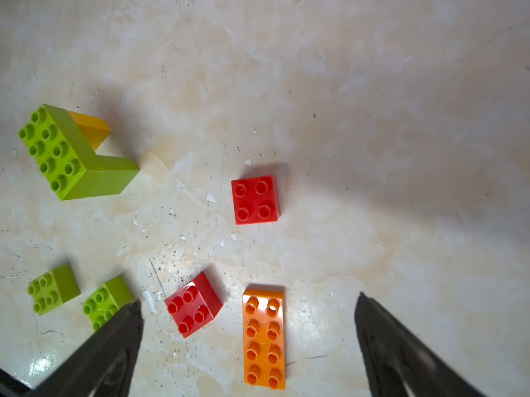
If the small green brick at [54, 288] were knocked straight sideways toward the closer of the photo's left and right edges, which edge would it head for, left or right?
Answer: left
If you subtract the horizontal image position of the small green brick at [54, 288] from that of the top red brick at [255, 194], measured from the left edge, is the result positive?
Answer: yes
